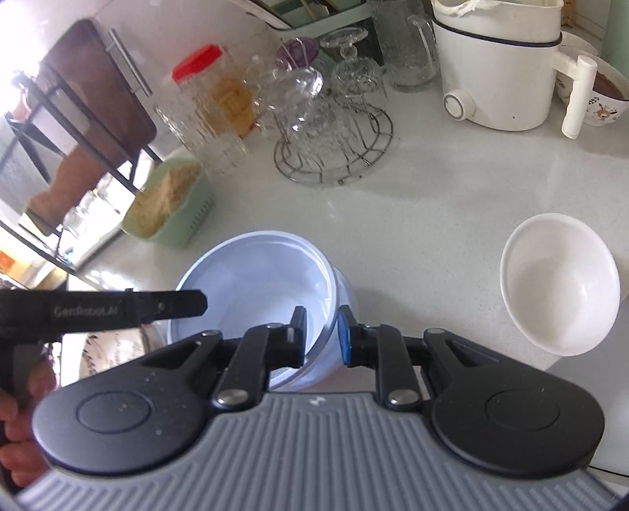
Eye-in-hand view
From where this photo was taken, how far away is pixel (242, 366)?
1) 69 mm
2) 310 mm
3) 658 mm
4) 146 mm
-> 1
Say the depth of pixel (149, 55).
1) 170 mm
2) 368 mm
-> 2
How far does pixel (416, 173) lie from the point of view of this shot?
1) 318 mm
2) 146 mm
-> 1
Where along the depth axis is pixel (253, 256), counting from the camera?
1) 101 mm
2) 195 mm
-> 2
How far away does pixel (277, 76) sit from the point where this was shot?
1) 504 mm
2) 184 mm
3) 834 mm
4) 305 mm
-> 4
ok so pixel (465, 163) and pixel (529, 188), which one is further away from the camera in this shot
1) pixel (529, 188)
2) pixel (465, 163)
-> 2
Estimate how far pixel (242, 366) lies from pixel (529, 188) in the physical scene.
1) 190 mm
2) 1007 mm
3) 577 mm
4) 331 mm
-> 4
